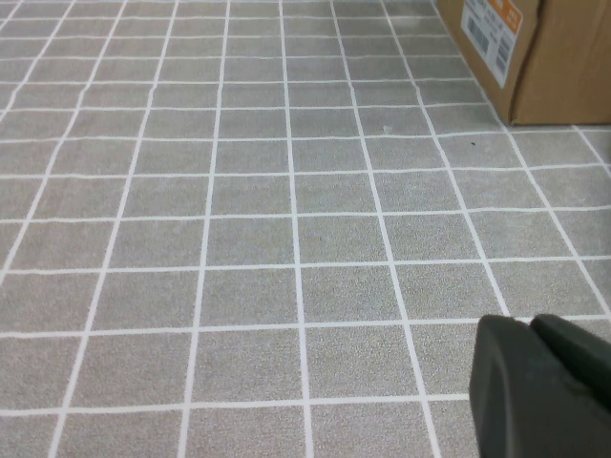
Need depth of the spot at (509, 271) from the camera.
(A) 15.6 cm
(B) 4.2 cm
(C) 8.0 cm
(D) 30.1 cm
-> D
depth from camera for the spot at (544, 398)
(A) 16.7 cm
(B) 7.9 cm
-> B
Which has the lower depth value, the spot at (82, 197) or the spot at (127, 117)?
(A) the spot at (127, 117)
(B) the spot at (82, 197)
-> B
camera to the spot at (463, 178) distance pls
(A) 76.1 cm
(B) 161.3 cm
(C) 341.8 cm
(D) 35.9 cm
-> D
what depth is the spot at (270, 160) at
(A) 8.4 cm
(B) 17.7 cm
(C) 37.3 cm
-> C
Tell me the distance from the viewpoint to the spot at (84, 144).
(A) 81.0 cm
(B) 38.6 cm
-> B
